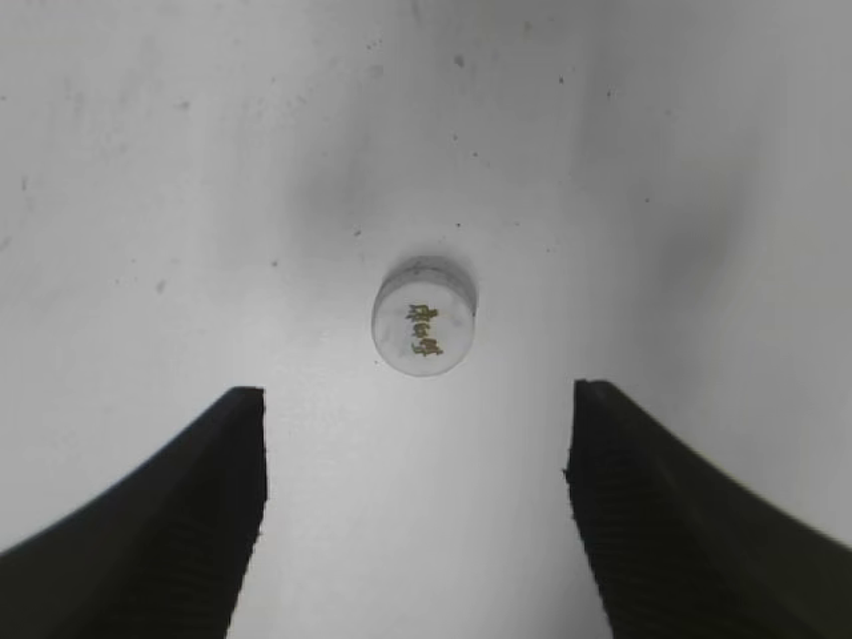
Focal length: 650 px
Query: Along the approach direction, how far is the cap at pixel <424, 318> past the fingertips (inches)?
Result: Approx. 2.3 inches.
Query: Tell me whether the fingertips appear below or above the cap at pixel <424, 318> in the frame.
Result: Below.
